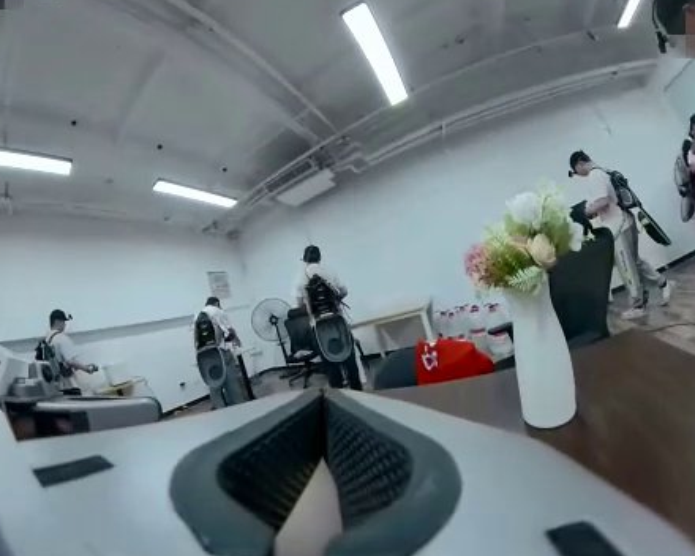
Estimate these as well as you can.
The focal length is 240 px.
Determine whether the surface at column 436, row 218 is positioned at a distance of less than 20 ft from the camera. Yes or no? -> Yes
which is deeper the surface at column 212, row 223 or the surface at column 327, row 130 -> The surface at column 212, row 223
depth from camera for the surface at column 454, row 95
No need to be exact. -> 9 ft
